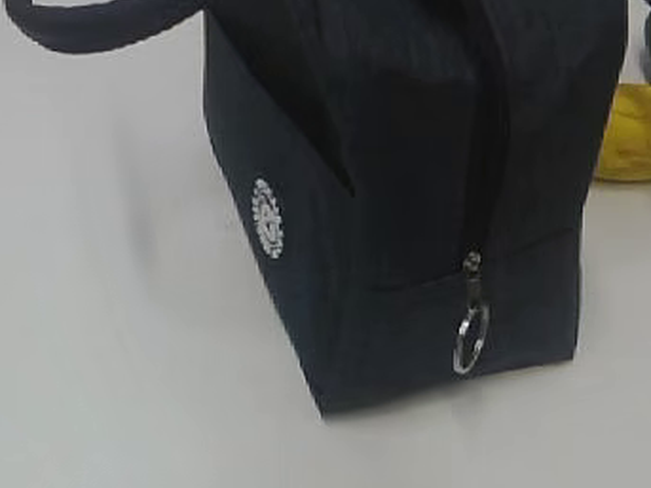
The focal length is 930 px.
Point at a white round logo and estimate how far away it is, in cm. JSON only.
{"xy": [266, 219], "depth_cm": 41.0}
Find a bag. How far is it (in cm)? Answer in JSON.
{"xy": [407, 105], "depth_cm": 29.7}
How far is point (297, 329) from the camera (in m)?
0.415
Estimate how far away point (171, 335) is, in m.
0.454
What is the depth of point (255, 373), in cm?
43.5
